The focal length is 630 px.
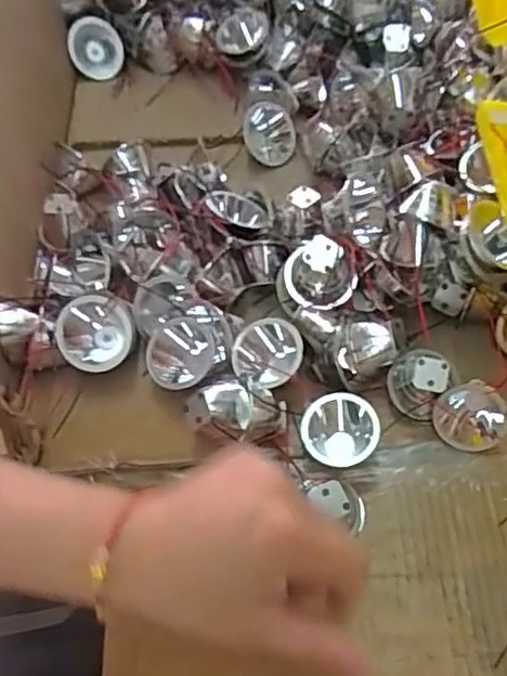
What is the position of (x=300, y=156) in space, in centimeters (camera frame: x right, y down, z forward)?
(4.3, -13.3, 55.0)

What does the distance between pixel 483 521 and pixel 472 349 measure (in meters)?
0.126

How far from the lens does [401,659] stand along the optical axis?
11.62 inches

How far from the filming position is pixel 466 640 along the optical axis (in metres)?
0.293

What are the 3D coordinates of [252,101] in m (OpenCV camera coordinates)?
(0.006, -0.172, 0.555)

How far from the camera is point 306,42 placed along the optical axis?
576 millimetres

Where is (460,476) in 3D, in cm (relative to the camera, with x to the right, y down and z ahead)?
(12.4, 8.3, 35.6)

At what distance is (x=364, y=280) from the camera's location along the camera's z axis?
408mm

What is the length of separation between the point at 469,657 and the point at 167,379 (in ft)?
0.767

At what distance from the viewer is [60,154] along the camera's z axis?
1.676 feet

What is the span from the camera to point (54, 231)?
48.5cm

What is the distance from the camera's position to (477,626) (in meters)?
0.297

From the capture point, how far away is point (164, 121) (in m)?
0.590

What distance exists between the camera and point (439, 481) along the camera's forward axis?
1.165 feet
